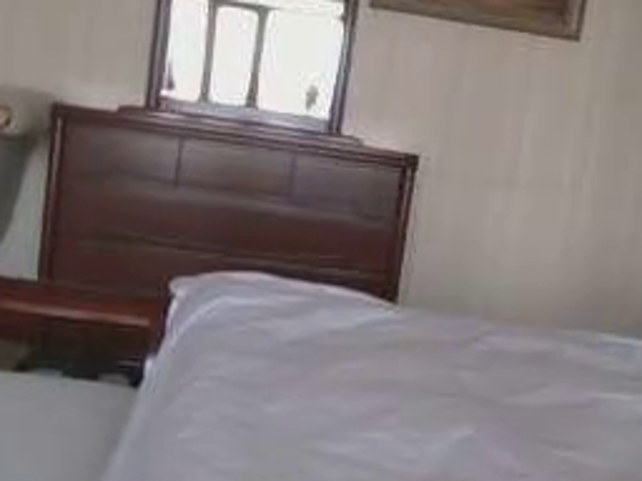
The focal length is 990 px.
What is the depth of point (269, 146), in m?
3.164
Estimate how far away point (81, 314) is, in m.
1.675
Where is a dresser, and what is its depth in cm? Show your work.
Pixel: (161, 196)
Edge pixels: (48, 191), (404, 236)
Apparent size = √((404 - 48)² + (236 - 191)²) = 359 px
Actual size ≈ 113.3 cm
Distance = focal length · actual size / apparent size = 990 · 113.3 / 359 = 312.4 cm
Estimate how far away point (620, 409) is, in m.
1.220
